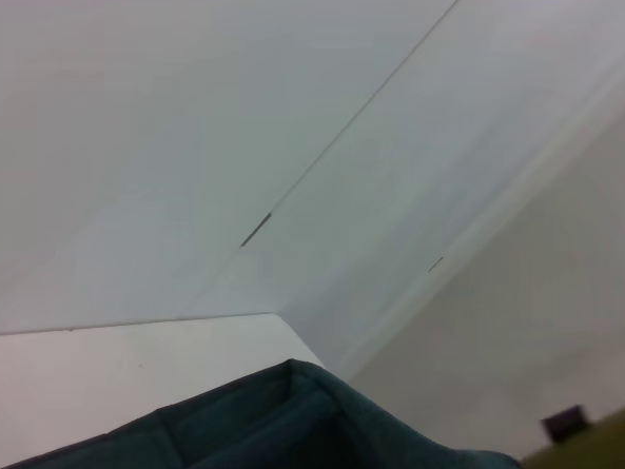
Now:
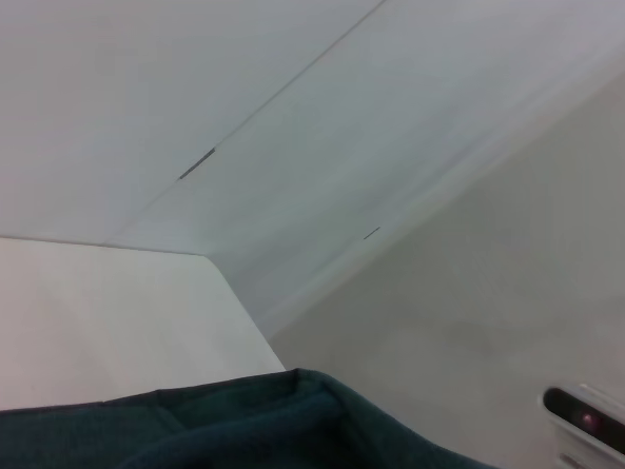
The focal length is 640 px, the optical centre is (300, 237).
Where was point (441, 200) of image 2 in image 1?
[501, 220]
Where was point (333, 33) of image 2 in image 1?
[369, 88]
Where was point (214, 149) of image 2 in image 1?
[270, 213]
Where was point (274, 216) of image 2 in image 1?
[336, 264]
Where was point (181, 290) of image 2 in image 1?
[256, 351]
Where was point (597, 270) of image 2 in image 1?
out of view
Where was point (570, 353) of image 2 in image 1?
out of view
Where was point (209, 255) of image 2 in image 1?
[277, 311]
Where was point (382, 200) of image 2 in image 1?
[441, 231]
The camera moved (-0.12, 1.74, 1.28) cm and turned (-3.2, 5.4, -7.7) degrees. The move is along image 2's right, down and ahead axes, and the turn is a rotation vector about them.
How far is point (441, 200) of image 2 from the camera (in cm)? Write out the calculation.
Match in image 1: (501, 220)
Lens distortion: small
With the camera's turn undone = (501, 220) rotated by (3.2, -5.4, 7.7) degrees = (440, 208)
Disparity in y = 208 - 200 = 8 px, too small to triangulate
Estimated depth ≈ 156.6 cm
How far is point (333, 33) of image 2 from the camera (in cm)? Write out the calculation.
Match in image 1: (369, 88)
Lens distortion: small
With the camera's turn undone = (369, 88) rotated by (3.2, -5.4, 7.7) degrees = (331, 58)
Disparity in y = 58 - 33 = 25 px
Pixels from centre = 58 - 237 = -179 px
Depth = (focal length × move down - pixels from centre × move ahead) / disparity = (640 × 1.74 - (-179) × 1.28) / 25 = (1113.6 - (-229.12)) / 25 = 1342.72 / 25 = 53.7 cm
